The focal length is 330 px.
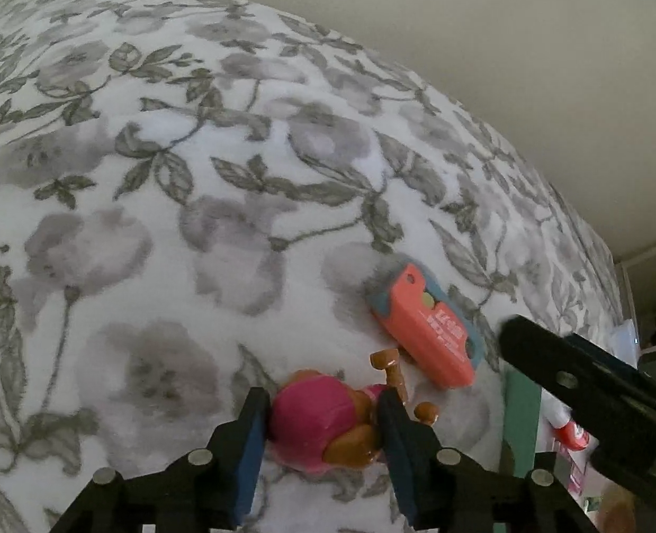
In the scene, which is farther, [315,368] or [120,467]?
[315,368]

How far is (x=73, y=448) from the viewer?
0.280 feet

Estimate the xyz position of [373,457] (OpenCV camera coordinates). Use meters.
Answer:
(0.016, 0.065, 0.098)

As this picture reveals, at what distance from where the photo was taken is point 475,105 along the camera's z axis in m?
0.359

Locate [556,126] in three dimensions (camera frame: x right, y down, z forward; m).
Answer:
(0.314, -0.208, 0.341)

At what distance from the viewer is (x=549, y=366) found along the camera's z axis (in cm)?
9.2

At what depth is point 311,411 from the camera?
3.96 inches

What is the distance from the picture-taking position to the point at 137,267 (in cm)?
12.7

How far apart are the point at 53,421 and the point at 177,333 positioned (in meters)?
0.070

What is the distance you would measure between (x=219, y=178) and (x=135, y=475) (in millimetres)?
147

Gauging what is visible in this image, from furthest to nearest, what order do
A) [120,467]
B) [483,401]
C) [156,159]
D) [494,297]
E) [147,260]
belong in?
[494,297] > [483,401] > [156,159] > [147,260] > [120,467]

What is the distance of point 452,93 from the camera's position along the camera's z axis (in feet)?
1.154

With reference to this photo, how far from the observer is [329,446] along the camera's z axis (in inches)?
3.77

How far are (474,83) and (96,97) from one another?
1.293 feet

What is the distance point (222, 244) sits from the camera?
0.487 feet

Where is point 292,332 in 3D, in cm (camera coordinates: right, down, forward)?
(-1.6, 3.0, 14.5)

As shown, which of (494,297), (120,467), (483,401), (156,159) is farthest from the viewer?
(494,297)

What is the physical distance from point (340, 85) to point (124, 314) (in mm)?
231

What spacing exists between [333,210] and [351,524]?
16.5 cm

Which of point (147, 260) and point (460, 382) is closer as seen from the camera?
point (147, 260)

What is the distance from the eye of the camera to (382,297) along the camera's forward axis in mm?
159

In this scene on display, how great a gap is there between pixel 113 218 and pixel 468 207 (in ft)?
0.747
